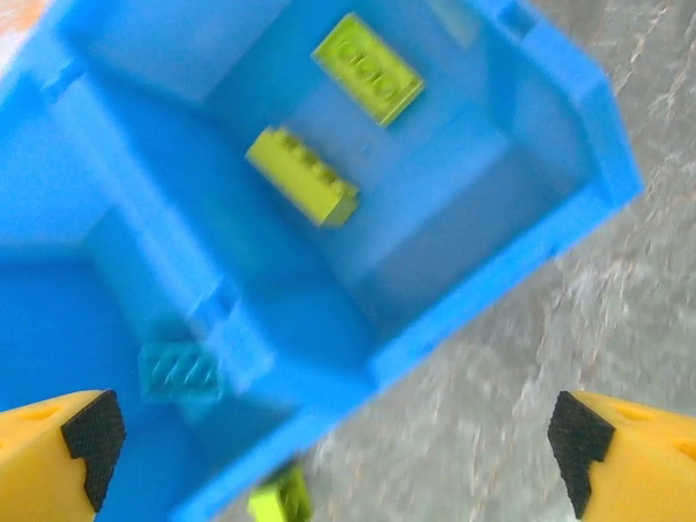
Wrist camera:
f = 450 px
The distance separating the yellow-green lego at column 353, row 54 from the fingertips is 22.3 cm.
